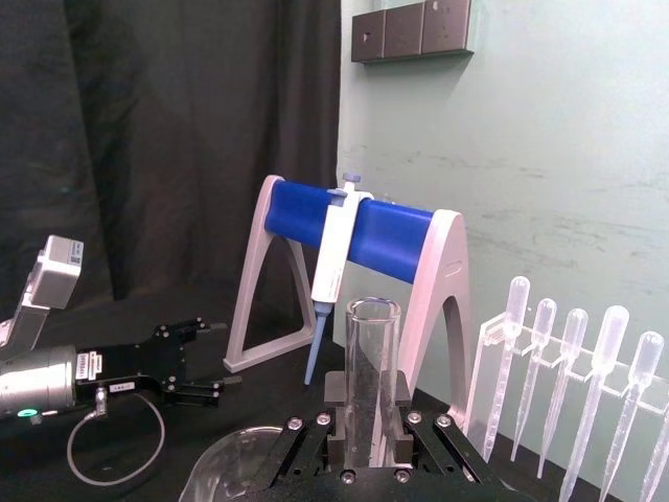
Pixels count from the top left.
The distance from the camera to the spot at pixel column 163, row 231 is 82.9 cm.
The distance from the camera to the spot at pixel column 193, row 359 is 63.1 cm.
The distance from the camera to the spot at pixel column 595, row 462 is 71.9 cm.
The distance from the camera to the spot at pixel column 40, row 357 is 36.7 cm.
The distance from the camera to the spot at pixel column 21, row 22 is 58.8 cm.
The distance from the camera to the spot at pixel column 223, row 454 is 30.5 cm.
